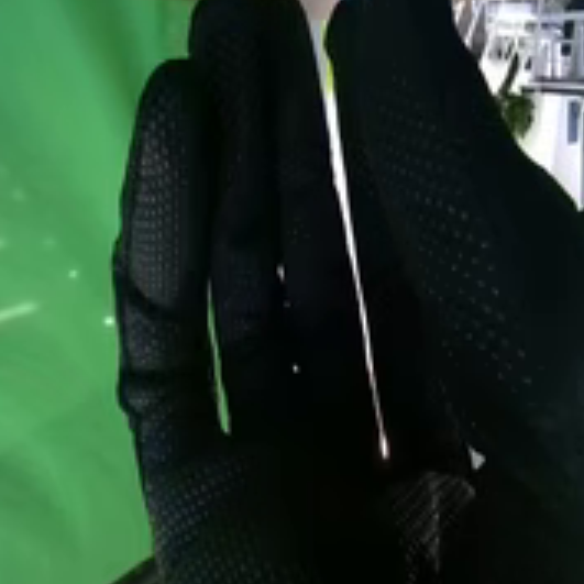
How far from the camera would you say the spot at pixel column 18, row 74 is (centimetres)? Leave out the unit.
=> 102.8
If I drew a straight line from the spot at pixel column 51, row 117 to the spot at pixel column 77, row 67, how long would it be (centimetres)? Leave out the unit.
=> 10.9
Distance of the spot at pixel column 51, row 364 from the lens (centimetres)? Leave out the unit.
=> 119.8
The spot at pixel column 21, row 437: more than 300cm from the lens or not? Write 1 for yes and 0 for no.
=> 0
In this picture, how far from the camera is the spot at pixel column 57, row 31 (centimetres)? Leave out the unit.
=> 107.3
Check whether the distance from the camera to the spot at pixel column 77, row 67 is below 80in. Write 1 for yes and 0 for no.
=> 1
